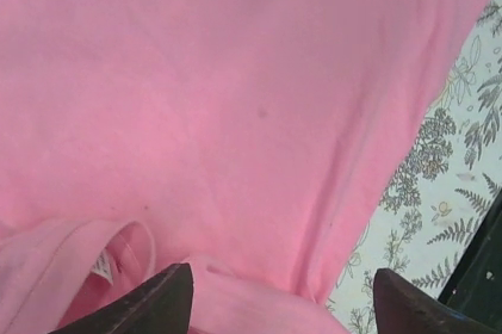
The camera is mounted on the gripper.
Q1. From which side should air be blown at the white label located at (101, 268) to move it away from the photo's middle, right or left?
A1. right

Q2. Should a hand pushing the white label located at (101, 268) toward the gripper rest on its right side, camera's view?
A2. no

Q3. Counting pixel columns from the left edge, does the garment located at (142, 99) come after the middle column?
A3. no

